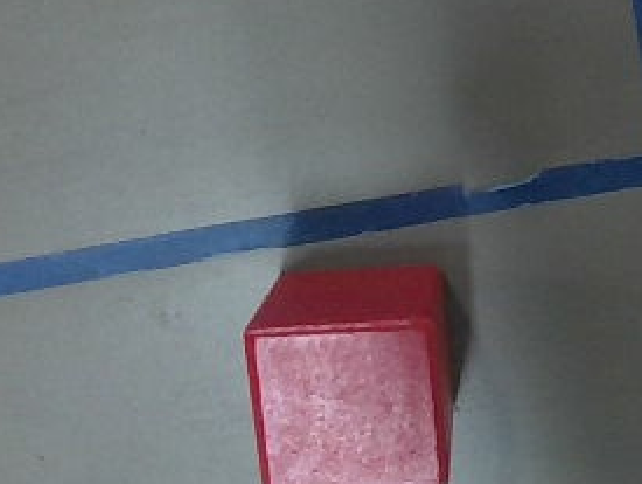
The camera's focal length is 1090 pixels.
In this picture, how far from the camera is the point at (332,482), in centimeters? 30.6 cm.
Guess how far the point at (344,12) is from the lens. Use centimeters. 32.0 cm.
Let me know the depth of the point at (26,365). Use centimeters. 36.8 cm.
Less than 70 cm between the lens and the point at (472,239)? (Y/N) Y.
If I'm looking through this camera, how far away is the point at (535,438), in centimeters? 34.9 cm.
Any idea how far the point at (26,365) is from the point at (472,239), in centimeters? 14.9 cm.
Length of the straight line joining the point at (332,482) and the point at (344,12), in centimeters? 13.4 cm.
What distance separates the point at (145,223) from the point at (535,438), in centimeters? 14.1 cm.
